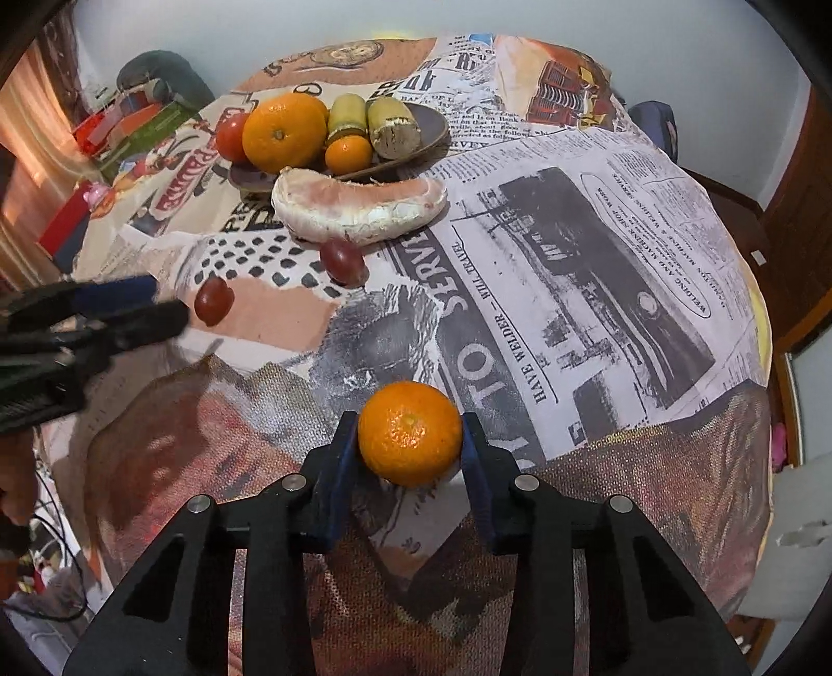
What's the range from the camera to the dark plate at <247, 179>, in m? Roughly 0.218 m.
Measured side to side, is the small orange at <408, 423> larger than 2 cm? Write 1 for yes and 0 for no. 1
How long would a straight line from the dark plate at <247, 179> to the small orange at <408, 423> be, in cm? Roughly 24.0 cm.
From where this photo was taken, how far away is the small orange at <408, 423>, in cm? Roughly 9.9 cm.
